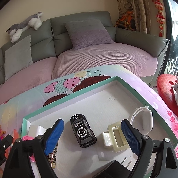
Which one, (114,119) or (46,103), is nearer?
(114,119)

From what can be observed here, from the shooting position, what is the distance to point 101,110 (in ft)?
0.606

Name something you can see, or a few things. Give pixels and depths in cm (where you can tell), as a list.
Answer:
- cream hair clip (115,137): 11.6 cm
- black toy car (82,132): 12.6 cm
- black adapter (115,168)
- red stool (172,95)
- teal-rimmed white tray (68,96): 19.9 cm
- white watch (146,119): 12.5 cm

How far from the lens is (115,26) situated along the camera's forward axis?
87.2 cm

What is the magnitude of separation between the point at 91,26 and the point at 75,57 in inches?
18.84

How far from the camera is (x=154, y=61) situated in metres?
0.502

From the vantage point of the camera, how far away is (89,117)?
0.579 feet

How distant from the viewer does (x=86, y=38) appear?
2.172 feet

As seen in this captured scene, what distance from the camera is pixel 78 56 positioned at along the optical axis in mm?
506

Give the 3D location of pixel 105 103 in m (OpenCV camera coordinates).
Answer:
(0.040, 0.034, 0.197)

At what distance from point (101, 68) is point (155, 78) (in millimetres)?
688

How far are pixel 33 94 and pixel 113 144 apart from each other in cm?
32.5

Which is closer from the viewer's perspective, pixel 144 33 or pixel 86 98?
pixel 86 98

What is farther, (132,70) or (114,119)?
(132,70)

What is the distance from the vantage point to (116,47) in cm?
58.4

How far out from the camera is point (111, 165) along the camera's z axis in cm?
8.0

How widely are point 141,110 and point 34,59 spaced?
3.110ft

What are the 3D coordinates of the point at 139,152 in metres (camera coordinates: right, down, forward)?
(0.044, 0.054, 0.046)
